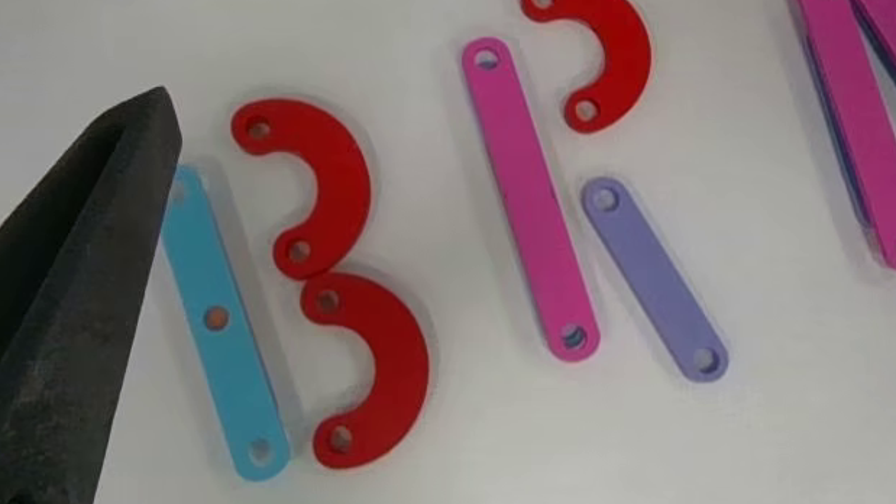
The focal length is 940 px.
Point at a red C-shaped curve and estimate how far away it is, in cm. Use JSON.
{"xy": [282, 125], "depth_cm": 36.5}
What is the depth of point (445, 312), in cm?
35.7
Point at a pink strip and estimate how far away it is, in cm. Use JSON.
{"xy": [526, 190], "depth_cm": 36.3}
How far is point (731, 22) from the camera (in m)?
0.39
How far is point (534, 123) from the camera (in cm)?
37.7
